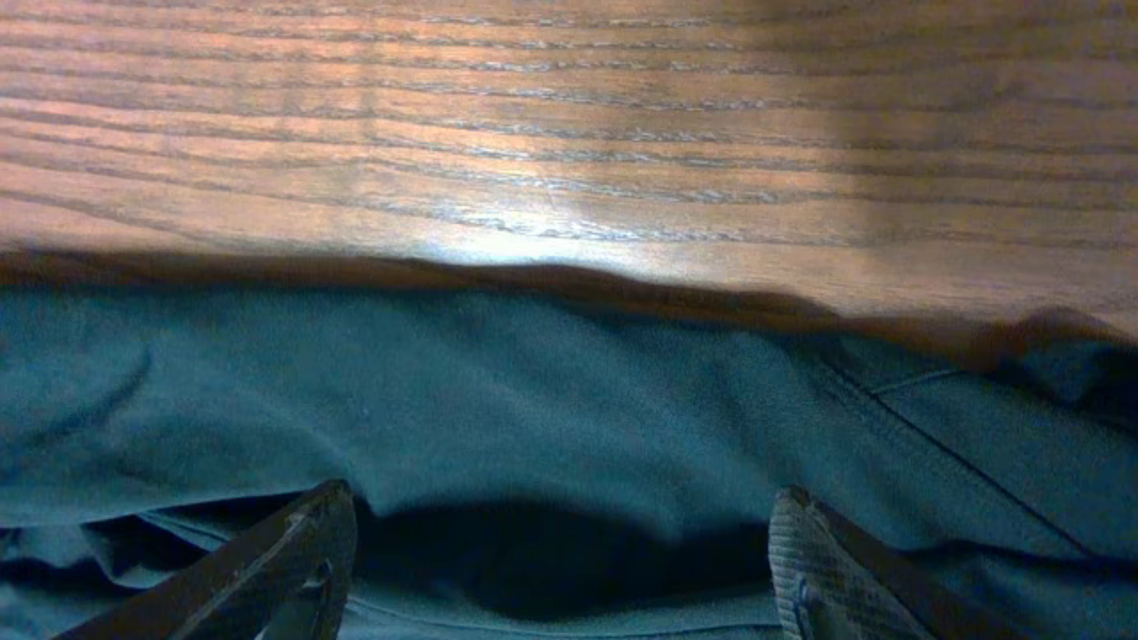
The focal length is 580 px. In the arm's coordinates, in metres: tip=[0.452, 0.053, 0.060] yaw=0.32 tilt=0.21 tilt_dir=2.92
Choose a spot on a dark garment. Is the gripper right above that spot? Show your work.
Dark garment: at (566, 447)
Spot straight below the gripper: (606, 380)
Gap right in the picture ≈ -0.011 m
Gap up in the picture ≈ -0.023 m
Picture right, in the arm's axes = (cos(yaw), sin(yaw)) = (cos(0.32), sin(0.32)) = (0.949, 0.315)
Picture up, in the arm's axes = (-sin(yaw), cos(yaw)) = (-0.315, 0.949)
Move = gap right * picture right + gap up * picture up = -0.011 * (0.949, 0.315) + (-0.023) * (-0.315, 0.949) = (-0.003, -0.025) m
New position = tip + move = (0.452, 0.053) + (-0.003, -0.025) = (0.449, 0.028) m
Length of the move = sqrt((-0.003)^2 + (-0.025)^2) = 0.025 m
Lined up (within 0.02 m)? 0.025 >= 0.02, so no
